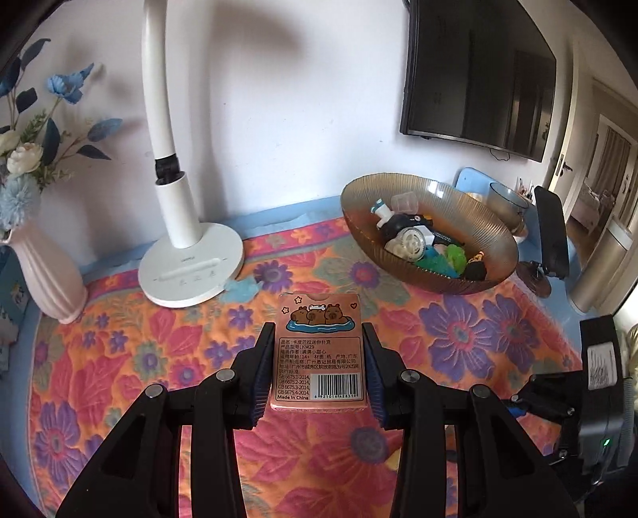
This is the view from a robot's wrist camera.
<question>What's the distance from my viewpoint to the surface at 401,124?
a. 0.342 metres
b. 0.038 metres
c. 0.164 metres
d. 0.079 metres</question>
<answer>a.</answer>
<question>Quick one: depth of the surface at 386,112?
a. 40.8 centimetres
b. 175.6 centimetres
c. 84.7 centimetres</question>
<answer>a.</answer>
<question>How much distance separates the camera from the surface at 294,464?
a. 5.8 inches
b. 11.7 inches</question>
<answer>a.</answer>
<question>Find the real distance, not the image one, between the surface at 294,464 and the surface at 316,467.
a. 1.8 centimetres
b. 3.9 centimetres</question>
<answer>a.</answer>
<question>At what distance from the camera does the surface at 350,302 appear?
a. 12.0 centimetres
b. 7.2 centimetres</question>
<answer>a.</answer>
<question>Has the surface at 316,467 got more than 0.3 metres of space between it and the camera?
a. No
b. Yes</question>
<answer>a.</answer>
